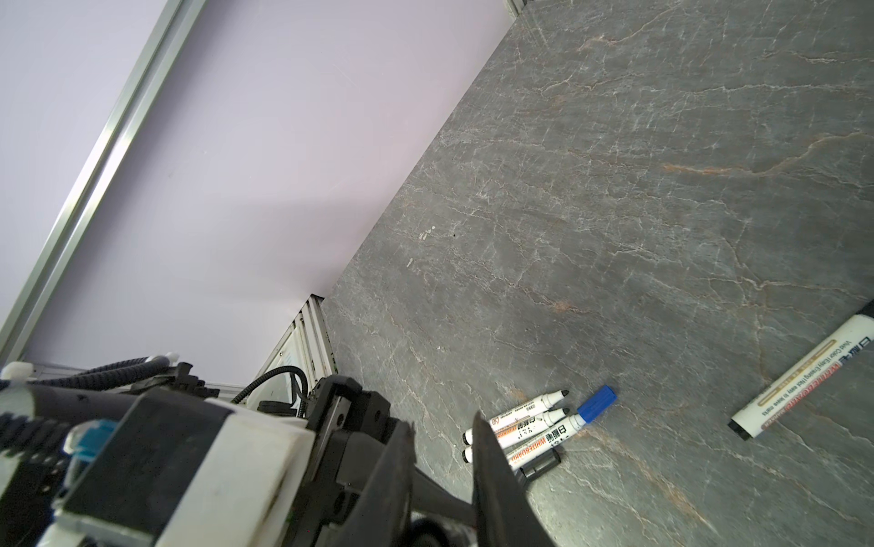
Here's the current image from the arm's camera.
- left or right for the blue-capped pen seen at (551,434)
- right
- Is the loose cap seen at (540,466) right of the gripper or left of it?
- right
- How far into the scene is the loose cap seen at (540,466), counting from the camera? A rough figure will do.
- around 28 cm
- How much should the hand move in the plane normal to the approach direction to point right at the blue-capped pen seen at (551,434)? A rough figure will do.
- 10 cm right, 17 cm down
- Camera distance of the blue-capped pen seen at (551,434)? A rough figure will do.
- around 28 cm
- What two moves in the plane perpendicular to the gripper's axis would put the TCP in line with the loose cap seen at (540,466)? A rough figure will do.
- 9 cm right, 19 cm down
